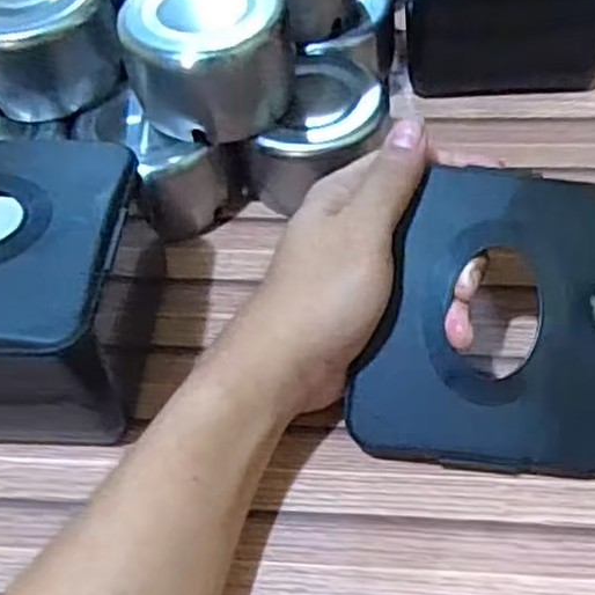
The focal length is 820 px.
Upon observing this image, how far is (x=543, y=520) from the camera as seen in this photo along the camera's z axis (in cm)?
33.2

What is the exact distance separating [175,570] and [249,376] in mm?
79

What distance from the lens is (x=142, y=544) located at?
28.3cm

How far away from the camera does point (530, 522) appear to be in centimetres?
33.1

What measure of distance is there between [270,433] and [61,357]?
0.09 m

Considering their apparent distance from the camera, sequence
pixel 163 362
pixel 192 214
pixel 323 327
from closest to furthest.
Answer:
pixel 323 327 < pixel 163 362 < pixel 192 214

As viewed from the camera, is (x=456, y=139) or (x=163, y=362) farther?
(x=456, y=139)

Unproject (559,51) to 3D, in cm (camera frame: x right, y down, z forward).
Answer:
(15.1, -14.1, 47.4)

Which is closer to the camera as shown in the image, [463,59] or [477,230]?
[477,230]

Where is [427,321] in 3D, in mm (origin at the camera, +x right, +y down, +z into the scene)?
(56, 10, 345)

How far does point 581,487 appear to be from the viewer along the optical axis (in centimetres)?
34.0

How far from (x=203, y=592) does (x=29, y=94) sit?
276 millimetres

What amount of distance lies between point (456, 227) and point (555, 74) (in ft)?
0.61

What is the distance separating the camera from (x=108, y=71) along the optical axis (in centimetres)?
45.2

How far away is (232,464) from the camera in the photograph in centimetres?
31.3

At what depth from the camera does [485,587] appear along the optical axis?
0.32 meters

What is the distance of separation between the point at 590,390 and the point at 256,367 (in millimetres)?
141

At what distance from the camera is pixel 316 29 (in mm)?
461

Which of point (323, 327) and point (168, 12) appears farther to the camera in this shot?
point (168, 12)

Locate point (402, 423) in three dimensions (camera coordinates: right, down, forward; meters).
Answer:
(0.045, 0.053, 0.341)

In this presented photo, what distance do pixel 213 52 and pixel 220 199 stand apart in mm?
80

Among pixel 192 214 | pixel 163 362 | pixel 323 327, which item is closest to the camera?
pixel 323 327

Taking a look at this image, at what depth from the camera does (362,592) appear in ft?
1.05
